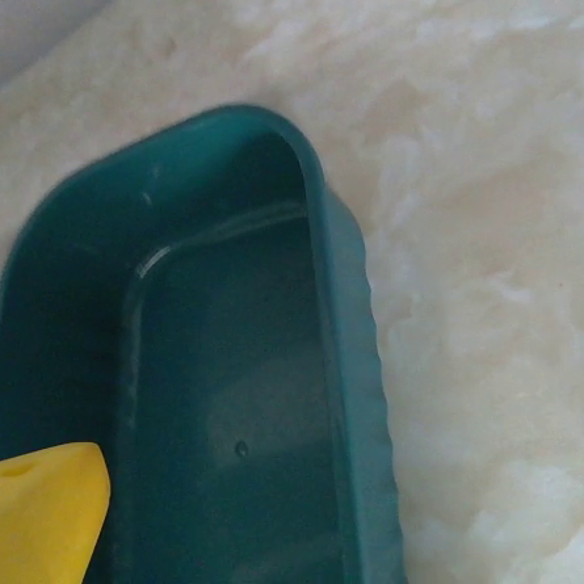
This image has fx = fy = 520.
Quick sanity check: is the dark teal plastic tray at (183, 327) closer than 100mm to the end effector tips?
Nope
